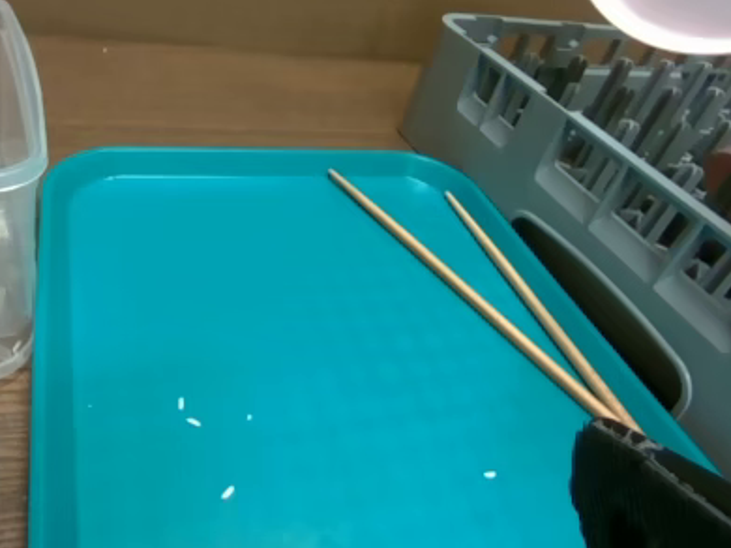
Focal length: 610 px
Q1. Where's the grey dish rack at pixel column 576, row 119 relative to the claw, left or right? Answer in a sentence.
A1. I'm going with right.

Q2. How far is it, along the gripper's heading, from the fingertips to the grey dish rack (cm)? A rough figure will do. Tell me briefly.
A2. 29 centimetres forward.

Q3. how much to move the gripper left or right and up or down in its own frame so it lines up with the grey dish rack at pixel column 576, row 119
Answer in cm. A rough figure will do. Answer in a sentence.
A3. Move 18 centimetres right and 3 centimetres down.

